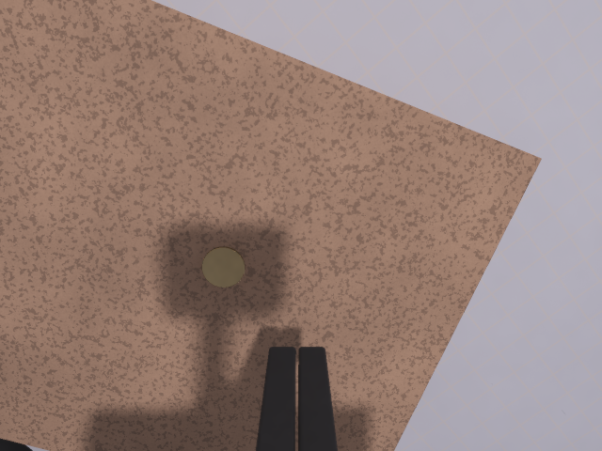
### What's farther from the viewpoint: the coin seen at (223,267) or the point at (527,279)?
the point at (527,279)

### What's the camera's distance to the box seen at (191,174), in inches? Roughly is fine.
around 7 in

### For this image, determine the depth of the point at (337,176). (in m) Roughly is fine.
around 0.18 m

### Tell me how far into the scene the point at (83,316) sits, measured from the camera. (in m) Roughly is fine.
around 0.19 m

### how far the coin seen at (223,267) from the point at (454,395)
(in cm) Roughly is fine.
around 20 cm

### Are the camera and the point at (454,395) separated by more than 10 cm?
yes

